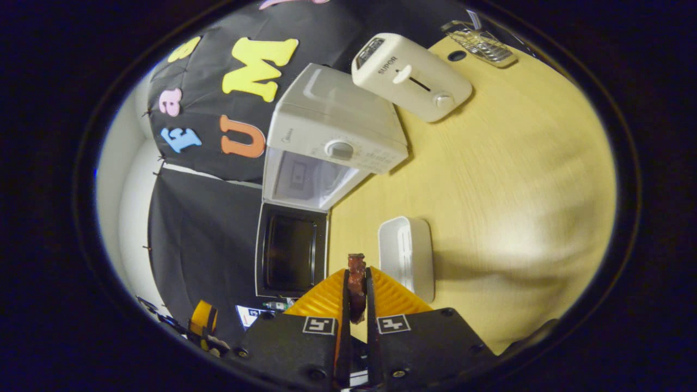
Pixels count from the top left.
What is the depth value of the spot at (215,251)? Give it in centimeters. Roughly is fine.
101
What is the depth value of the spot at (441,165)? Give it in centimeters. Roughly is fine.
25
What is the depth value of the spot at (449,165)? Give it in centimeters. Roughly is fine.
23
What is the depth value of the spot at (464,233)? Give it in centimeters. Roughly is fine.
19
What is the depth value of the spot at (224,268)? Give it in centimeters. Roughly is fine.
109
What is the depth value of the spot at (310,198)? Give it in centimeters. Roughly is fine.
56
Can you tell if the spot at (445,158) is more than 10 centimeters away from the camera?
yes
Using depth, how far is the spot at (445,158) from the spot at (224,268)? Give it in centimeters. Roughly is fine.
167
